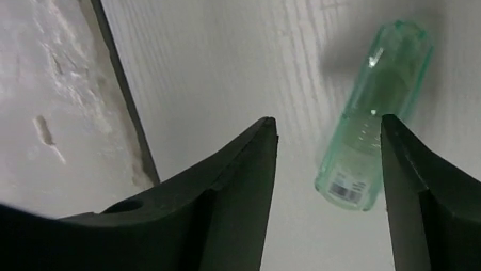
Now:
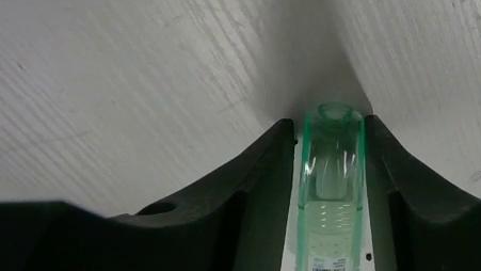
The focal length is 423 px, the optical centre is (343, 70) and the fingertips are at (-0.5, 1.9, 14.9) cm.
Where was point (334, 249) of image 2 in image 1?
[359, 169]
